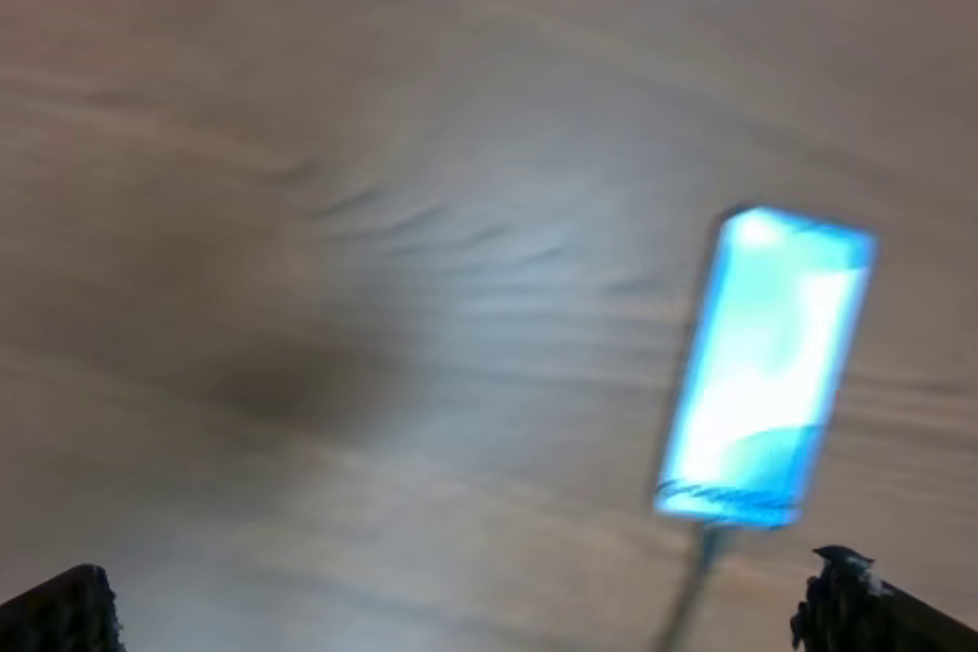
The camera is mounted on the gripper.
Query: Relative to my gripper, is the phone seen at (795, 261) on the left or the right?
Result: right
Query: What is the depth value of the phone (metres)?
Result: The phone sits about 0.328 m away.
